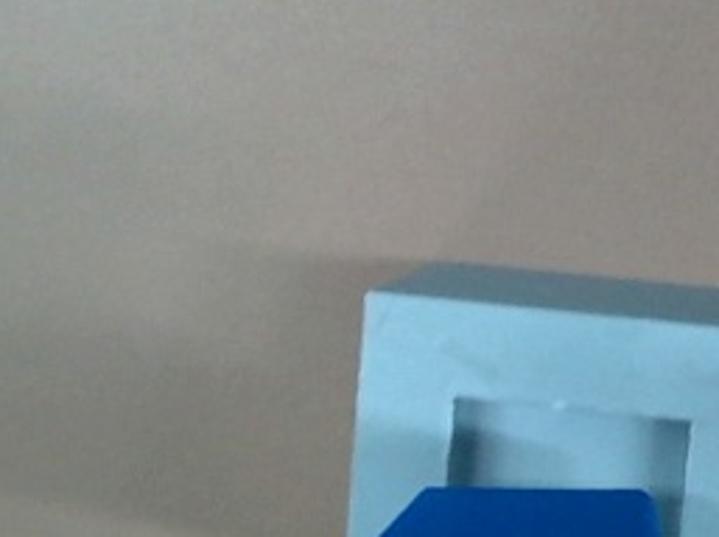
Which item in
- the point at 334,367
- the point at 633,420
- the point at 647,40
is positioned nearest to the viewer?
the point at 633,420

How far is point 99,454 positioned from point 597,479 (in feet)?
0.517

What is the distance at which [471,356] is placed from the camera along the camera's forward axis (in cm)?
22.4

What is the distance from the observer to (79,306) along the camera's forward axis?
1.064 ft

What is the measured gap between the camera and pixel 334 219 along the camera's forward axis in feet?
1.007

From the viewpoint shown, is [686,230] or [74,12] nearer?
[686,230]

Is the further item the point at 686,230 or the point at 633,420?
the point at 686,230

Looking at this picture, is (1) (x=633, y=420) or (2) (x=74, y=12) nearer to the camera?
(1) (x=633, y=420)

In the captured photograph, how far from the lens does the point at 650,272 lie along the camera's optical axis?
0.952 ft

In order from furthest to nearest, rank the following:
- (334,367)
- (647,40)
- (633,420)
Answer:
(334,367)
(647,40)
(633,420)

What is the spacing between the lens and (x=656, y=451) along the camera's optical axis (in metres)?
0.225

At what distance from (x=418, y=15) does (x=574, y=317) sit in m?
0.115

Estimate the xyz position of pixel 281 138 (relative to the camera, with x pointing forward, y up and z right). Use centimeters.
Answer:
(30.8, 3.6, -2.0)

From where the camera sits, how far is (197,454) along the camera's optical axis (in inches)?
12.63

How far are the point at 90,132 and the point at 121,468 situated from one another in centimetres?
9.5

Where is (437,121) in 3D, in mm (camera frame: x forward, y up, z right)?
(299, 41, 22)

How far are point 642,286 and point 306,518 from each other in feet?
0.385

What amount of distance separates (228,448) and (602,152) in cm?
13.5

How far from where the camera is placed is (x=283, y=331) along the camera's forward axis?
31.3cm

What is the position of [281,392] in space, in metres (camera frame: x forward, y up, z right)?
(0.314, -0.035, -0.021)

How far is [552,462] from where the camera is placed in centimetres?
22.9

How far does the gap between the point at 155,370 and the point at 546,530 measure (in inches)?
6.78

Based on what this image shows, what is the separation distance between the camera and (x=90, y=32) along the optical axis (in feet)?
1.040
